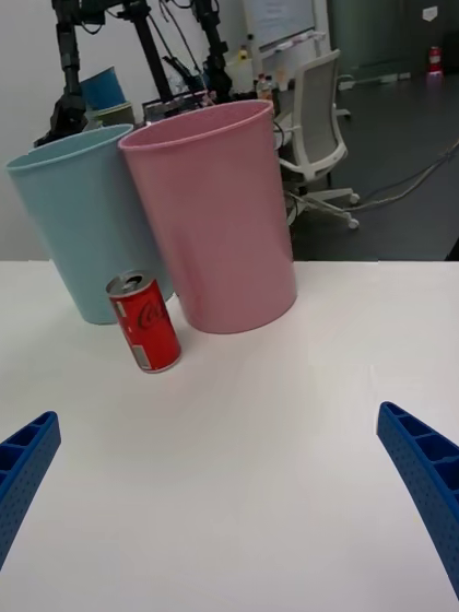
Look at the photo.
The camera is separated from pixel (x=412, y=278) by 511 mm.
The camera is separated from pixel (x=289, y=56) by 3806 mm.
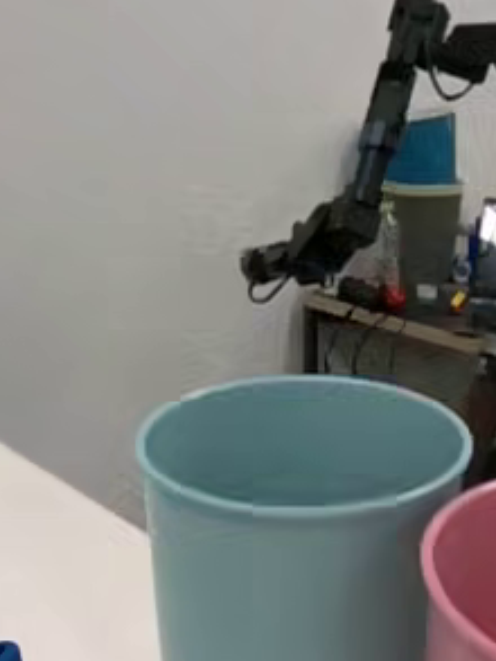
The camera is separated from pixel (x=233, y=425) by 501 mm.
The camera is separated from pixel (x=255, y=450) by 509 mm.
